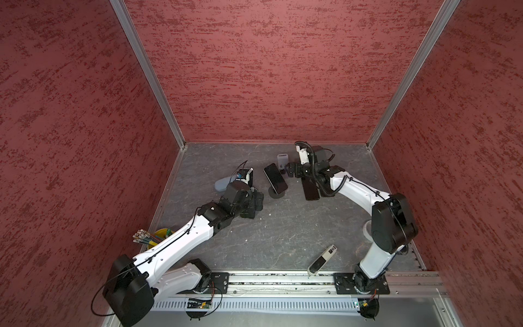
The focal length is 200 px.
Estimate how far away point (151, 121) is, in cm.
94.9
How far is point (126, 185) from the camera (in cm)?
78.3
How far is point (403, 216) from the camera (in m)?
0.515
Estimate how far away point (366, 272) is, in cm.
64.0
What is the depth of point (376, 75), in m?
0.932
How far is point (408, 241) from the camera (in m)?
0.497
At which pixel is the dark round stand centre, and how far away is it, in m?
(273, 194), 0.971 m
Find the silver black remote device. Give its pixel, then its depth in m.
(314, 269), 0.741 m
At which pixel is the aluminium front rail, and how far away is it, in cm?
(192, 284), 61.3 cm
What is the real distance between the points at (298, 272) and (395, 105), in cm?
94.3
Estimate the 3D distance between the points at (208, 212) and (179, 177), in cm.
60.8
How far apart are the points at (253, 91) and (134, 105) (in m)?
0.522
